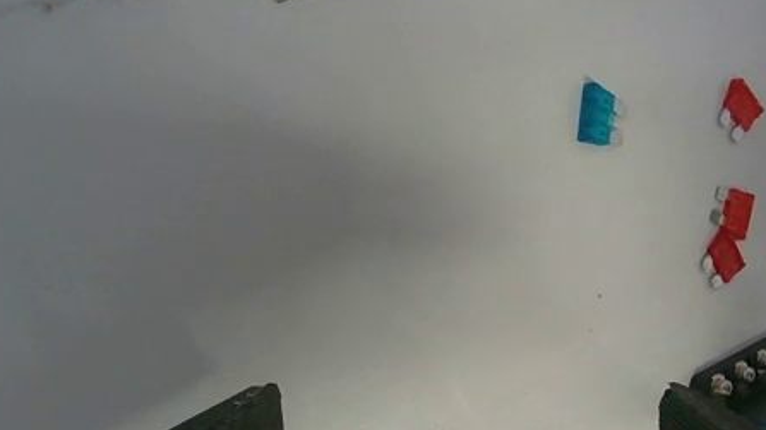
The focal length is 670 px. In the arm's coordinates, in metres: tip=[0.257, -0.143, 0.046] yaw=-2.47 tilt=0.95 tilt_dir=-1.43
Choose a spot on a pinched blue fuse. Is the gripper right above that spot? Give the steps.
Pinched blue fuse: at (600, 105)
Spot straight below the gripper: (362, 367)
Gap right in the image ≈ 0.085 m
Gap up in the image ≈ 0.078 m
Image right, in the arm's axes = (cos(yaw), sin(yaw)) = (cos(-2.47), sin(-2.47)) = (-0.783, -0.622)
Image up, in the arm's axes = (-sin(yaw), cos(yaw)) = (0.622, -0.783)
Move = gap right · image right + gap up · image up = 0.085 · (-0.783, -0.622) + 0.078 · (0.622, -0.783) = (-0.018, -0.114) m
Target = tip + move = (0.257, -0.143) + (-0.018, -0.114) = (0.239, -0.257) m
Length of the move = √((-0.018)² + (-0.114)²) = 0.115 m
Lined up (within 0.02 m)? 0.115 ≥ 0.02, so no
